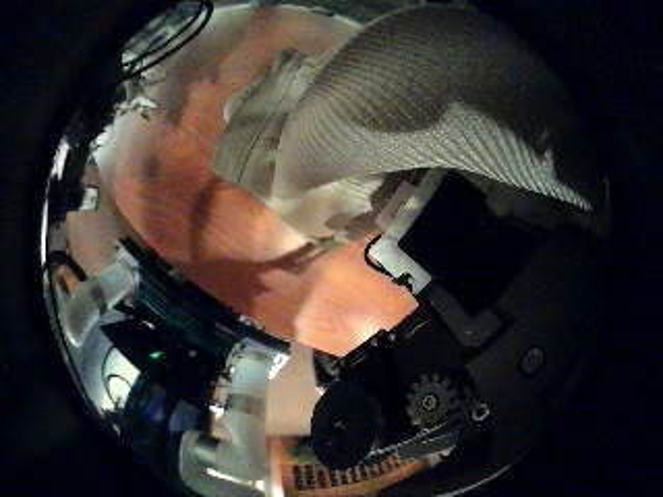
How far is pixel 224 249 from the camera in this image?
0.714 ft

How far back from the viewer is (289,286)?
24.7 cm

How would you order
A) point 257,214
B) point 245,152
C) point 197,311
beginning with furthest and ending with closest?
point 197,311 > point 257,214 > point 245,152

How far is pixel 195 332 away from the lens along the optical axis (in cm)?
30.2

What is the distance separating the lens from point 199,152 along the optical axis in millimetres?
174

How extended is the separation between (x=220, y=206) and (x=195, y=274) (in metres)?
0.130

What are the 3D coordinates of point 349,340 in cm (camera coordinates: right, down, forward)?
(4.9, 20.3, 29.6)

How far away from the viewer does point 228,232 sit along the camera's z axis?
213mm

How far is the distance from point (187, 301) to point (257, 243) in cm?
28.2

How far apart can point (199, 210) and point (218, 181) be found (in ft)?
0.178

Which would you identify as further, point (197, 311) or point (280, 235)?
point (197, 311)

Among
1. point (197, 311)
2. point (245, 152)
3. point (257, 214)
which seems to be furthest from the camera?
point (197, 311)

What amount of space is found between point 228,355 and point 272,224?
395 millimetres

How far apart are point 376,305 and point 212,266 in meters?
0.301

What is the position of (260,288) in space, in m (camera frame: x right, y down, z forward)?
(-0.109, 0.073, 0.242)

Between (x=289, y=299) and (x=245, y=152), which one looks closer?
(x=245, y=152)

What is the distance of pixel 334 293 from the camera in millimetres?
262

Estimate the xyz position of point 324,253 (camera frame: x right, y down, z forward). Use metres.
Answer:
(-0.003, 0.014, 0.242)

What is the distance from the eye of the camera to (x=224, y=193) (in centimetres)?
19.8

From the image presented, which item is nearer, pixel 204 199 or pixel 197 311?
pixel 204 199

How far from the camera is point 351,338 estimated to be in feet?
0.969

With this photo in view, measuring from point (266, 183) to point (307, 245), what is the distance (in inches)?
4.18

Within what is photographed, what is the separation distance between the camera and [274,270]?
0.778ft
